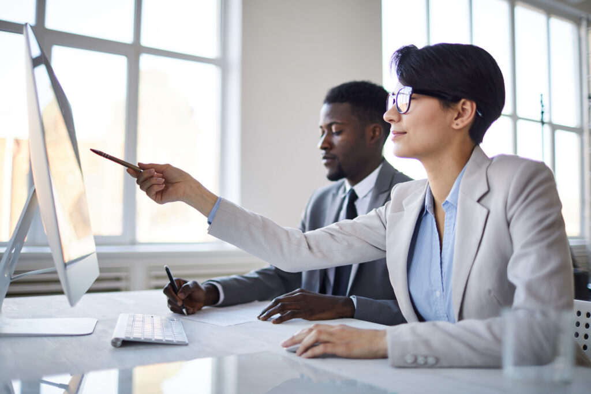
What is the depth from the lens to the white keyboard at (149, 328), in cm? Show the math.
Opposite edges: (111, 339), (187, 337)
True size across the view ≈ 17.8 cm
Apparent size = √((187 − 111)² + (339 − 337)²) = 76 px
Focal length ≈ 460 px
Distance from the camera = focal length × true size ÷ apparent size = 460 × 17.8 ÷ 76 = 107.7 cm
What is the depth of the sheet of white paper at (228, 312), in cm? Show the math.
Opposite edges: (176, 316), (267, 305)
True size across the view ≈ 27.5 cm
Apparent size = √((267 − 176)² + (316 − 305)²) = 92 px
Distance from the camera = focal length × true size ÷ apparent size = 460 × 27.5 ÷ 92 = 137.5 cm
